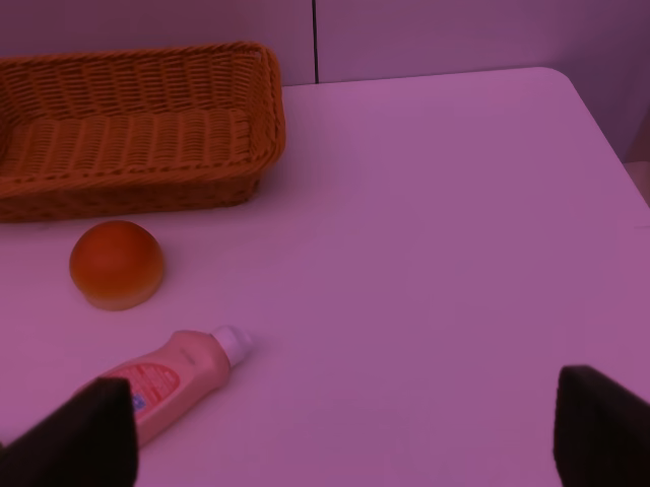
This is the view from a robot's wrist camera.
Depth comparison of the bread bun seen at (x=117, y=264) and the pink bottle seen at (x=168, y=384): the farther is the bread bun.
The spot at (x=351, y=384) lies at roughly 420 mm from the camera.
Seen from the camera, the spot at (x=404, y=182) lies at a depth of 558 mm.
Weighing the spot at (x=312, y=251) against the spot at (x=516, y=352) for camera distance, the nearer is the spot at (x=516, y=352).
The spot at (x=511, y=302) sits 461 mm from the camera.
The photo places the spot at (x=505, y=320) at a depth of 450 mm.
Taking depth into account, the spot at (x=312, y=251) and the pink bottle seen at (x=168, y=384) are 168 mm apart.
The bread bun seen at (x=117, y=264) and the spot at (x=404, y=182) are 260 mm apart.
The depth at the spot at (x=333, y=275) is 486 mm.
